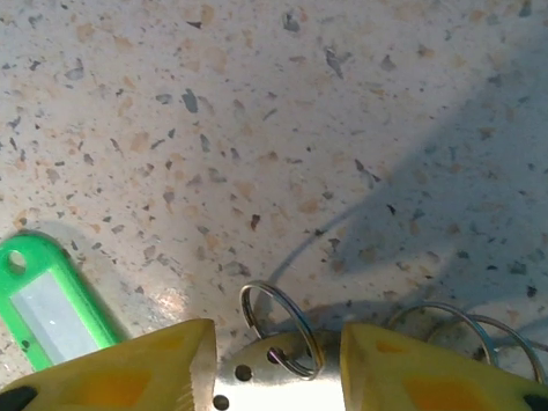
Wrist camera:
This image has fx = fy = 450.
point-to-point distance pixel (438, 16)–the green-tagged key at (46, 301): 107 millimetres
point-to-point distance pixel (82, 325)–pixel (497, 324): 94 millimetres
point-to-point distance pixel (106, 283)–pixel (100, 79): 47 millimetres
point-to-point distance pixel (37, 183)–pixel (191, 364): 61 millimetres
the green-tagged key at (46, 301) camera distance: 107 millimetres
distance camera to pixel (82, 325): 108 millimetres
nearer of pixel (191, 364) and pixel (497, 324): Pixel (191, 364)
